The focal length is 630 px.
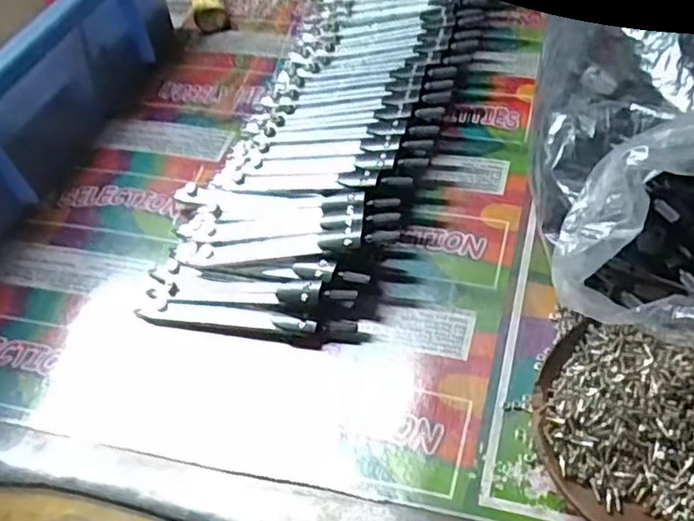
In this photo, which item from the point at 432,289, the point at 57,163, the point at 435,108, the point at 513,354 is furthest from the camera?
the point at 57,163

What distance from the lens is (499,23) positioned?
0.468 meters

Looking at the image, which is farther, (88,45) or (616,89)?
(88,45)

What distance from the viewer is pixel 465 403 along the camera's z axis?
0.277m

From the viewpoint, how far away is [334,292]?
0.994ft

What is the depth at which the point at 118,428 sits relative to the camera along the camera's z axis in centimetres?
31.1

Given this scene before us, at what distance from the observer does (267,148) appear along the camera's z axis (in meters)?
0.383

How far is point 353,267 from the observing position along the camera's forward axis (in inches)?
12.38

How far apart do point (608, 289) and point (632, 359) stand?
0.120ft

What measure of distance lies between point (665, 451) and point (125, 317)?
261 millimetres

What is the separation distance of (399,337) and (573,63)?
19.2cm

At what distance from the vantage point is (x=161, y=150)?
419mm

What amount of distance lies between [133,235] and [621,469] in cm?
28.3

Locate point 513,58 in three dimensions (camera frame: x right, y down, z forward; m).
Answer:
(0.117, -0.140, 0.443)

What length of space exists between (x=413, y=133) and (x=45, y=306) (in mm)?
216

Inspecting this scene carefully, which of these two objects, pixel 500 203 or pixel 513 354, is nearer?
pixel 513 354

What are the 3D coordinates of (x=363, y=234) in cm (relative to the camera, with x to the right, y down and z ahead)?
(0.9, -1.2, 30.8)

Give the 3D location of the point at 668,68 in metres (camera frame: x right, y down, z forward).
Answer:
(0.175, -0.104, 0.336)

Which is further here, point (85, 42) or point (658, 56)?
point (85, 42)

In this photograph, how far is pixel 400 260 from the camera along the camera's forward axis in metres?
0.334

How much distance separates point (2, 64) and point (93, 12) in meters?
0.087

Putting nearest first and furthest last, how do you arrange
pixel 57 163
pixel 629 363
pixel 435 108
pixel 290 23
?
pixel 629 363 → pixel 435 108 → pixel 57 163 → pixel 290 23

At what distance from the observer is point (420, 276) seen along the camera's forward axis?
327 mm
